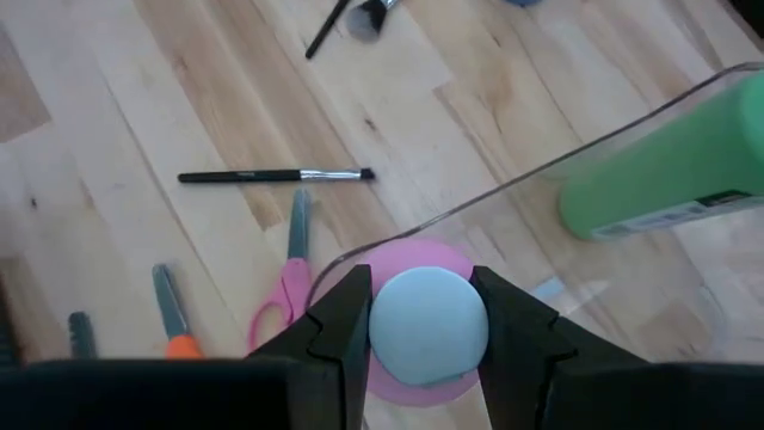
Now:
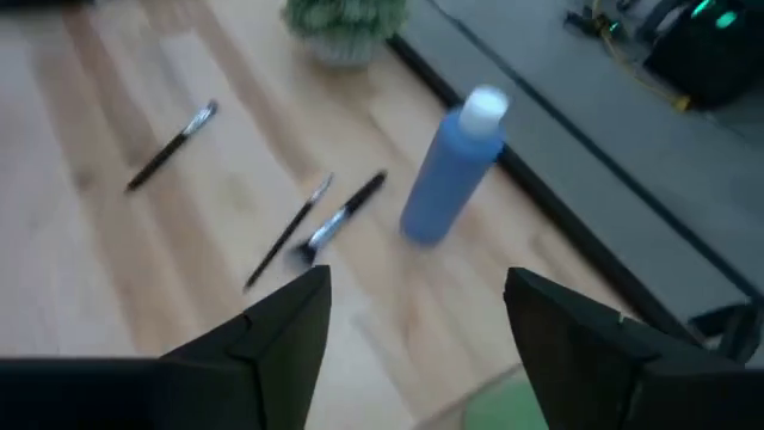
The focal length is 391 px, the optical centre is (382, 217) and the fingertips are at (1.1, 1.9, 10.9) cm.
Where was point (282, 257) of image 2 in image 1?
[346, 19]
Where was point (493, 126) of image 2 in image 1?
out of view
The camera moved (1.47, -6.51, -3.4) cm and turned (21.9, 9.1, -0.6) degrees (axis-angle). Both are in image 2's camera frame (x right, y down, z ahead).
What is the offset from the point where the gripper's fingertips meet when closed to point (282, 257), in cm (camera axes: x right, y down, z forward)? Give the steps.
Same point in image 1: (346, 19)
Lens distortion: small
Without the rotation = (346, 19) rotated by (-21.9, -9.1, 0.6) degrees = (290, 180)
Shift in y = 180 − 257 = -77 px
Pixels from centre = 180 − 217 = -37 px
Depth = (focal length × move down − pixels from centre × move ahead) / shift = (391 × (-6.51) − (-37) × (-3.4)) / (-77) = (-2545.41 − 125.8) / (-77) = -2671.21 / (-77) = 34.7 cm
Right of the camera = (x − centre x) × depth / focal length = (282 − 382) × 34.7 / 391 = -8.9 cm
Down from the camera = (y − centre y) × depth / focal length = (257 − 217) × 34.7 / 391 = 3.5 cm
From the fingertips = (right, down, depth) − fingertips = (-8.9, 3.5, 34.7) − (1.1, 1.9, 10.9) = (-10.0, 1.6, 23.8) cm
Between the fingers? no
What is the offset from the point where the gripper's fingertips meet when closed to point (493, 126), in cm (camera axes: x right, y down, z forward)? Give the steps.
Same point in image 1: out of view, so can't triangulate
Estimated depth ≈ 26.8 cm
Right of the camera = (x − centre x) × depth / focal length = (493 − 382) × 26.8 / 391 = 7.6 cm
Down from the camera = (y − centre y) × depth / focal length = (126 − 217) × 26.8 / 391 = -6.2 cm
From the fingertips = (right, down, depth) − fingertips = (7.6, -6.2, 26.8) − (1.1, 1.9, 10.9) = (6.5, -8.1, 15.9) cm
Between the fingers? no
